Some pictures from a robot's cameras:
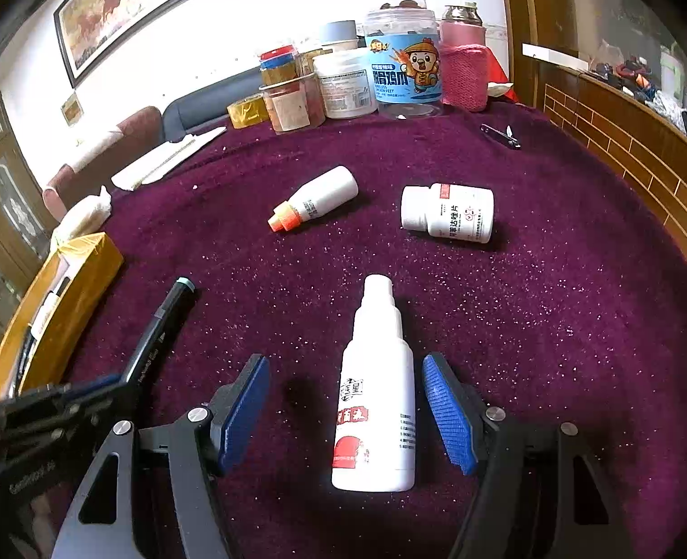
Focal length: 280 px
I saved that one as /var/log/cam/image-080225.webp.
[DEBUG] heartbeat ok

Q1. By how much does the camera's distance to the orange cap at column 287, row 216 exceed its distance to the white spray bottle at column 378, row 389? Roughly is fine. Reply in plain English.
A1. Along the optical axis, the orange cap at column 287, row 216 lies beyond the white spray bottle at column 378, row 389 by 99 mm.

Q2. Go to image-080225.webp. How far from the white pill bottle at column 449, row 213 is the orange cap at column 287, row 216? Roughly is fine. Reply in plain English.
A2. As the crow flies, the orange cap at column 287, row 216 to the white pill bottle at column 449, row 213 is 110 mm.

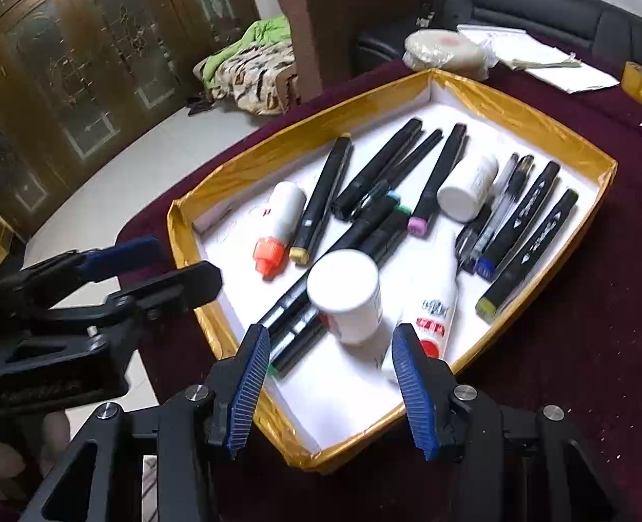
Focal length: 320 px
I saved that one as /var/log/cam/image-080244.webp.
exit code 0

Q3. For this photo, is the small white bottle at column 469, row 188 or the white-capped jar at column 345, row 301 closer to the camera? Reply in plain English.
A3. Between the small white bottle at column 469, row 188 and the white-capped jar at column 345, row 301, the lens is nearest to the white-capped jar.

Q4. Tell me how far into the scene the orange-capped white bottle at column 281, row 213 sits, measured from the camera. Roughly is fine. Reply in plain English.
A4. The orange-capped white bottle at column 281, row 213 appears at a camera distance of 223 mm.

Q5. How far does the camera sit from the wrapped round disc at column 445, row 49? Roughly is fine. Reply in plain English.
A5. The distance between the lens and the wrapped round disc at column 445, row 49 is 314 mm.

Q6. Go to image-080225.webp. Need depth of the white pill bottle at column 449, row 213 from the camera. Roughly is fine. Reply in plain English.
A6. The distance between the lens and the white pill bottle at column 449, row 213 is 148 mm.

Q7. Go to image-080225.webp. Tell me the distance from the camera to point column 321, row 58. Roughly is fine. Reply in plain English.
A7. Point column 321, row 58 lies at roughly 307 mm from the camera.

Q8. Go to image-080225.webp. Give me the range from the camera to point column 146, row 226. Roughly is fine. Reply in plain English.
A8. From the lens, point column 146, row 226 is about 281 mm away.

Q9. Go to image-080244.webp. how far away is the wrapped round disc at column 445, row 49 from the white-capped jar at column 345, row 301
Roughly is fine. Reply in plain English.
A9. Straight-line distance, the white-capped jar at column 345, row 301 to the wrapped round disc at column 445, row 49: 368 mm.

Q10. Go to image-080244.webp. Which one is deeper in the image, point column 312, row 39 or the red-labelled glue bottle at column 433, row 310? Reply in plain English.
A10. When the red-labelled glue bottle at column 433, row 310 and point column 312, row 39 are compared by camera distance, the farther is point column 312, row 39.

